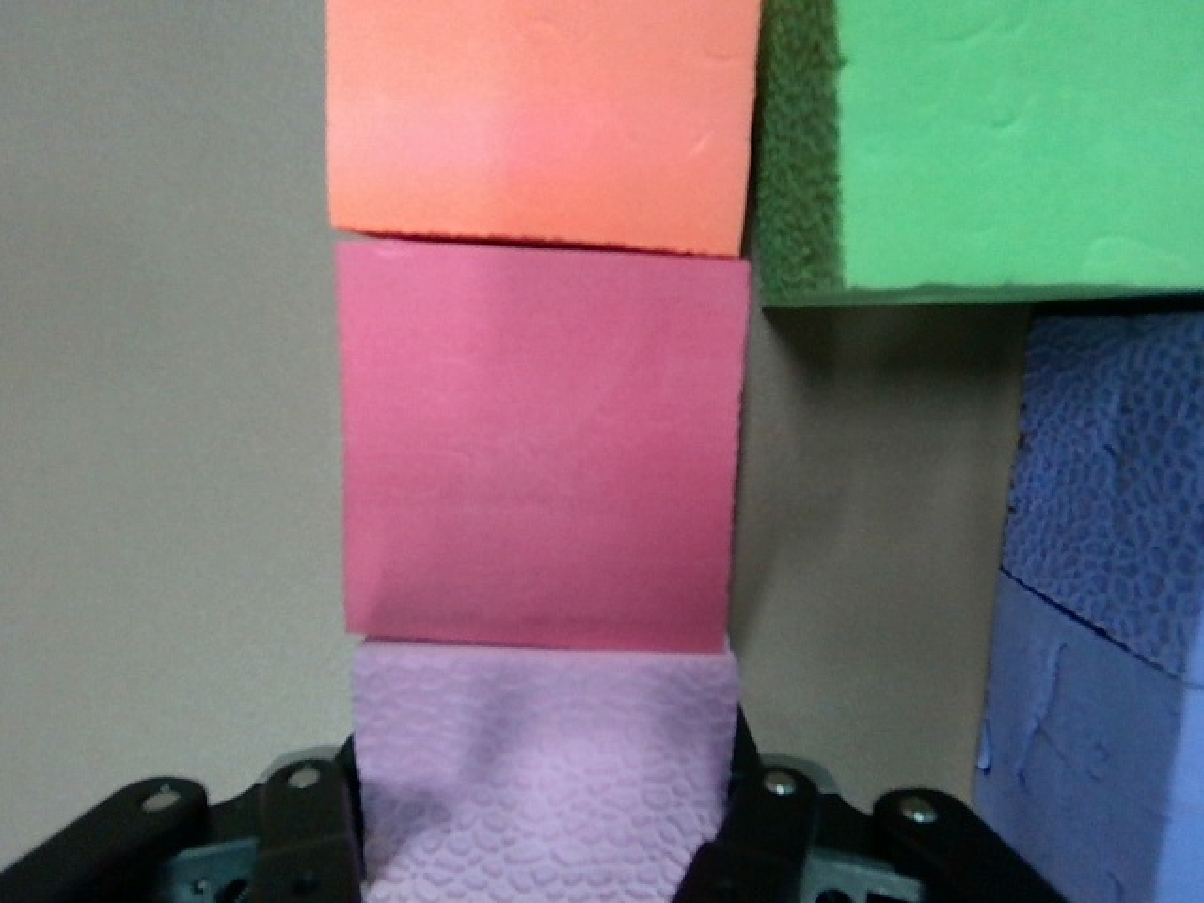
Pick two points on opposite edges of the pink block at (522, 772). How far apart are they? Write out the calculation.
Actual size ~ 5.9 cm
Edges: (360, 772), (727, 772)
Size in the image = 727 - 360 = 367 px
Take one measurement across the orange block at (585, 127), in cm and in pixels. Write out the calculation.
Actual size ~ 5.9 cm
Edges: (328, 127), (751, 127)
Size in the image = 751 - 328 = 423 px
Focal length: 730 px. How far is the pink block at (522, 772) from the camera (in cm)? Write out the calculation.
Depth = focal length * actual size / size in the image = 730 * 5.9 / 367 = 11.7 cm
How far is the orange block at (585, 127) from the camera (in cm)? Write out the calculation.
Depth = focal length * actual size / size in the image = 730 * 5.9 / 423 = 10.2 cm
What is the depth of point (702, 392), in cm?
10.6
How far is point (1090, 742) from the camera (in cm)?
13.5
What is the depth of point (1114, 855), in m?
0.128
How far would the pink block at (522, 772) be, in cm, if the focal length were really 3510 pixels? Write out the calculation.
Depth = focal length * actual size / size in the image = 3510 * 5.9 / 367 = 56.4 cm
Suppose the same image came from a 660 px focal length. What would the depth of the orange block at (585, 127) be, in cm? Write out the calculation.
Depth = focal length * actual size / size in the image = 660 * 5.9 / 423 = 9.2 cm
